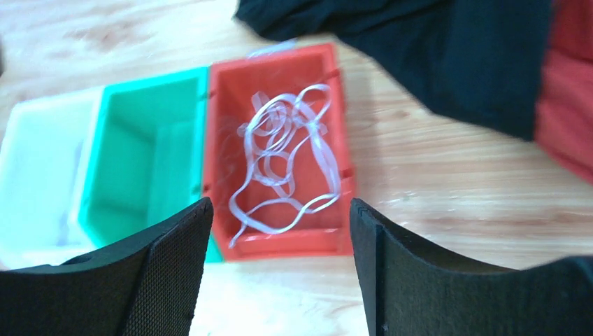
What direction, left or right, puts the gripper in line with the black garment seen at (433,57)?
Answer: right
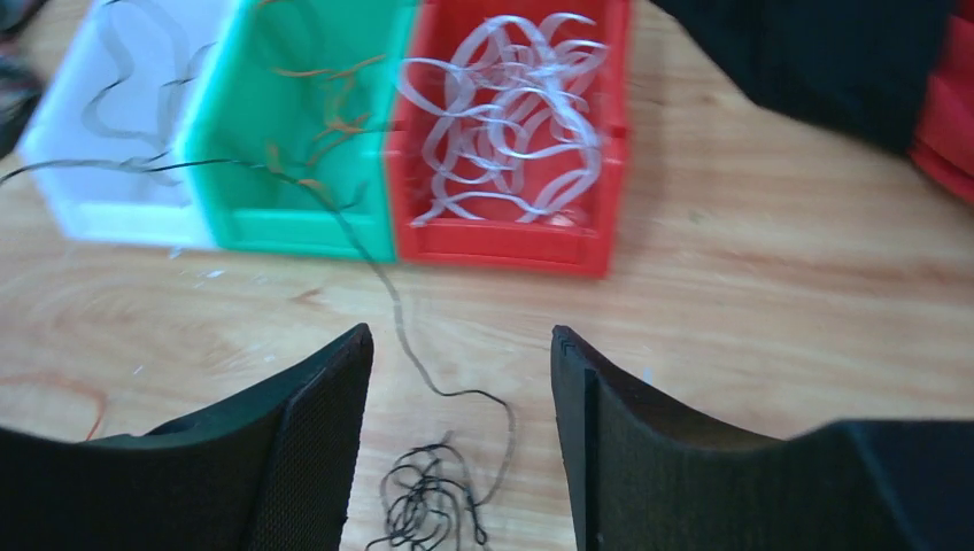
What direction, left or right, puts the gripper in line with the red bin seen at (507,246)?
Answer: right
